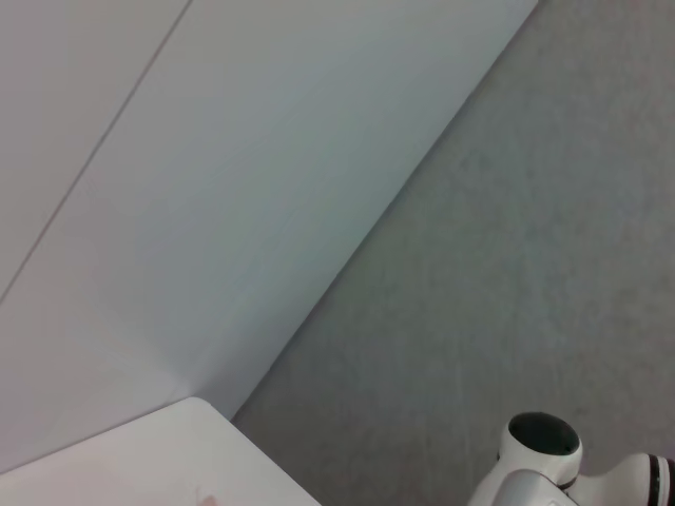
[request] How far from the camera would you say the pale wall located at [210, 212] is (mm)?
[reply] around 563mm
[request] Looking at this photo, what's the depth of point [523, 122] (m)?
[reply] around 1.060m
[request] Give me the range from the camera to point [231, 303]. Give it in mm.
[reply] around 758mm
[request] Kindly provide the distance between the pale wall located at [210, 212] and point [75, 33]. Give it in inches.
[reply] around 9.9in
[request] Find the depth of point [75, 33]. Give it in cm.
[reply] around 32.4cm
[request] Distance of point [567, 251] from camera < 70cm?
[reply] no
